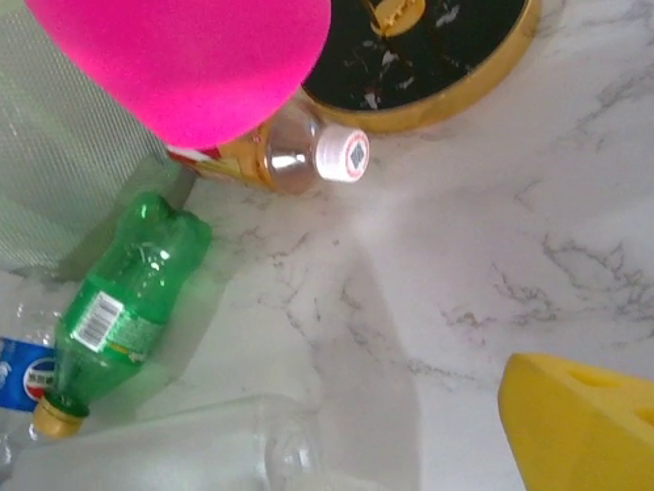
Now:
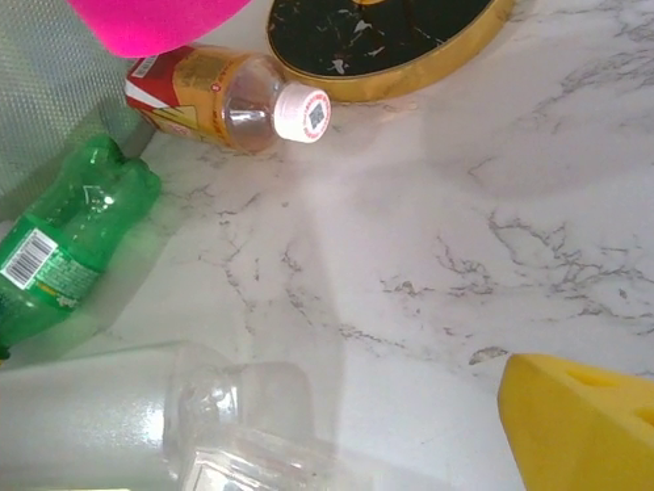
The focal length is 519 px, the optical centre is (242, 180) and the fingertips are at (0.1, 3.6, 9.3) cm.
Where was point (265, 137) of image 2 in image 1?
[308, 179]
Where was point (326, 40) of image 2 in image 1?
[354, 74]
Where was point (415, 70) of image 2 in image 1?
[448, 97]
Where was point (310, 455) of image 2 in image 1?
out of view
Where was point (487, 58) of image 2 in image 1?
[519, 77]
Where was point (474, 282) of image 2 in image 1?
[536, 309]
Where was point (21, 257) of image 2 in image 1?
[91, 321]
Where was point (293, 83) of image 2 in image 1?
[331, 126]
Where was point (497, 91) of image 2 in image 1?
[533, 111]
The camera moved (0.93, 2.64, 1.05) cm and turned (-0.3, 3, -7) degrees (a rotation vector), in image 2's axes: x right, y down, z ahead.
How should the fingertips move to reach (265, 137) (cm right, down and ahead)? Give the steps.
In image 1: (308, 179)
Lens distortion: small
Corrected for the turn = (308, 179) rotated by (0.3, -3, 7) degrees = (280, 183)
Disparity in y = 183 - 137 = 46 px
Pixels from centre = 183 - 180 = 3 px
Depth = (focal length × move down - pixels from centre × move ahead) / disparity = (519 × 2.64 - 3 × 1.05) / 46 = (1370.16 - 3.15) / 46 = 1367.01 / 46 = 29.7 cm
Right of the camera = (x - centre x) × depth / focal length = (265 - 242) × 29.7 / 519 = 1.3 cm
Down from the camera = (y - centre y) × depth / focal length = (137 - 180) × 29.7 / 519 = -2.5 cm
From the fingertips = (right, down, depth) - fingertips = (1.3, -2.5, 29.7) - (0.1, 3.6, 9.3) = (1.2, -6.1, 20.4) cm
Between the fingers? no
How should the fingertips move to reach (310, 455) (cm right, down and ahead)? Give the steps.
In image 1: out of view, so can't triangulate
Depth by eye ≈ 21.7 cm
Right of the camera = (x - centre x) × depth / focal length = (310 - 242) × 21.7 / 519 = 2.8 cm
Down from the camera = (y - centre y) × depth / focal length = (455 - 180) × 21.7 / 519 = 11.5 cm
From the fingertips = (right, down, depth) - fingertips = (2.8, 11.5, 21.7) - (0.1, 3.6, 9.3) = (2.7, 7.9, 12.4) cm
Between the fingers? no
